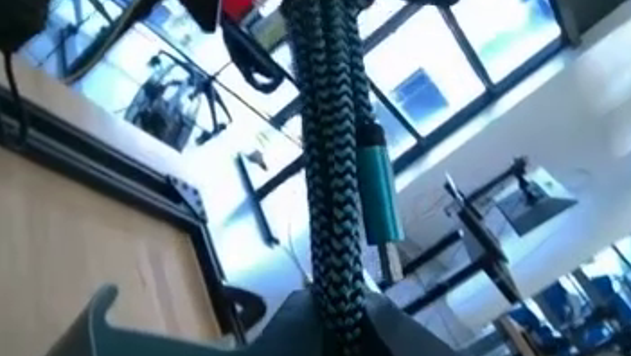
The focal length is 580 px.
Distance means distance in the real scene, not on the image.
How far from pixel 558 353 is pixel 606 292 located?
5.463 ft

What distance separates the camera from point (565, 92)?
4956 mm

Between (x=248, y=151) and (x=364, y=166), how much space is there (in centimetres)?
381.0

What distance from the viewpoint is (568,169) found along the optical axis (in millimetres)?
5208

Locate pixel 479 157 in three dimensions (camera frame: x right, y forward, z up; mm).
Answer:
(1383, 5025, 170)

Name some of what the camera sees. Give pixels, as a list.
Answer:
- braided strand (329, 214)

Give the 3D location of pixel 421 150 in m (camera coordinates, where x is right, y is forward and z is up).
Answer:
(0.909, 5.091, 0.235)

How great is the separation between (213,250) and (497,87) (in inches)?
184.26

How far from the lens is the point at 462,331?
368.6cm

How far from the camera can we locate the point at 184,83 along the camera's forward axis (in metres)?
3.255

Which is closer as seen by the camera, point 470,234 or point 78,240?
point 78,240

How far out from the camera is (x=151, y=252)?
0.662m

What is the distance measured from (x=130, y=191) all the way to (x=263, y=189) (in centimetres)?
291.5

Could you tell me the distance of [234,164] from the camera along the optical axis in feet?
11.782

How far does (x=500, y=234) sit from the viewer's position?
11.268ft

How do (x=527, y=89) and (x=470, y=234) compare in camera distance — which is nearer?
(x=470, y=234)

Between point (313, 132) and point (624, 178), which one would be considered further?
point (624, 178)

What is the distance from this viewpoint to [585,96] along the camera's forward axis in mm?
4979
